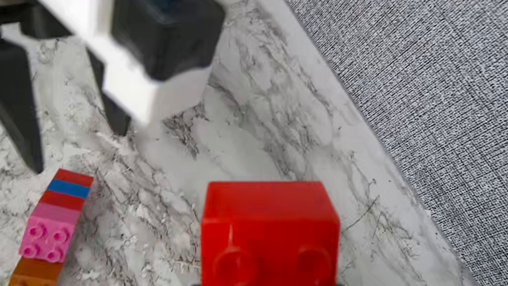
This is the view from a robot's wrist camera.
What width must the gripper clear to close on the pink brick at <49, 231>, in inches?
1.3 inches
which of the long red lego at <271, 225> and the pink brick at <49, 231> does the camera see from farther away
The pink brick
